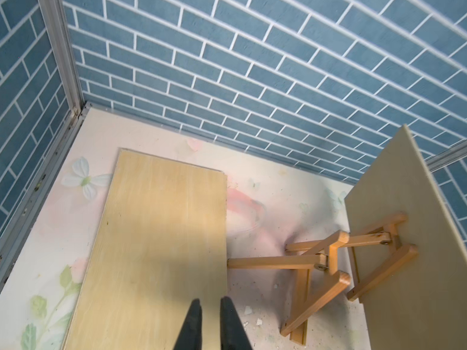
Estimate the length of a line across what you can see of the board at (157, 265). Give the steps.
Physical span ≈ 30.6 cm
Edge pixels: (92, 250), (226, 281)
Span in pixels = √((226 − 92)² + (281 − 250)²) = 138 px
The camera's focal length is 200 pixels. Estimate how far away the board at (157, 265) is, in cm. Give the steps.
Distance from the camera = focal length × physical span / span in pixels = 200 × 30.6 / 138 = 44.3 cm
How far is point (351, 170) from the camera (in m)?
0.825
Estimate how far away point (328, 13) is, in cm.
40.7
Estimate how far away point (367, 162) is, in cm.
78.1
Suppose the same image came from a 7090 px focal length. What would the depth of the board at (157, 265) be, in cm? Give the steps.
Distance from the camera = focal length × physical span / span in pixels = 7090 × 30.6 / 138 = 1572.1 cm
